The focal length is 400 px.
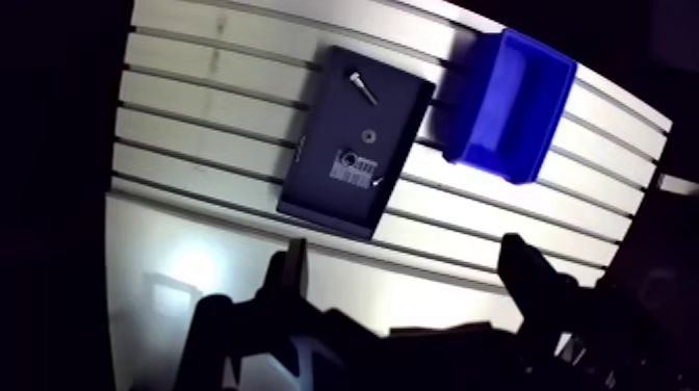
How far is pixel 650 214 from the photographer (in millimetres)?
1511

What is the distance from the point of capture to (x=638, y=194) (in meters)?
0.510

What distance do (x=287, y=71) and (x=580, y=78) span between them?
389mm

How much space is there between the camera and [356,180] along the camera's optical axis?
0.494 meters

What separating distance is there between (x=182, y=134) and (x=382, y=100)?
0.252 m

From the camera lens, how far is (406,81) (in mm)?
449

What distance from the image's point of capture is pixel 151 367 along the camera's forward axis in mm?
616

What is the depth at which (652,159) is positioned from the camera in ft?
1.624

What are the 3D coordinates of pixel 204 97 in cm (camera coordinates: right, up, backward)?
(-15.9, 12.5, -45.9)

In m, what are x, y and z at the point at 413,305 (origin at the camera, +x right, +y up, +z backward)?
(0.116, -0.156, -0.567)

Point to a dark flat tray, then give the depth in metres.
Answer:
(326, 198), 0.503 metres

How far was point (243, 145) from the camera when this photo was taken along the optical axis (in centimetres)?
48.4

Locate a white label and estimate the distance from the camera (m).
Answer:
[346,170], 0.489 m

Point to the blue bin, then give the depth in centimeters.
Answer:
[508,103], 46.2 centimeters

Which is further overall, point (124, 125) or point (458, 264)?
point (458, 264)

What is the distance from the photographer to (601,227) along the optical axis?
20.92 inches

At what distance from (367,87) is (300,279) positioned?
0.347 meters

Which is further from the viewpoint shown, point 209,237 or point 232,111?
point 209,237

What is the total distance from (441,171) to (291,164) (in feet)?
0.620

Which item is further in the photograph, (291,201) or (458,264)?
(458,264)
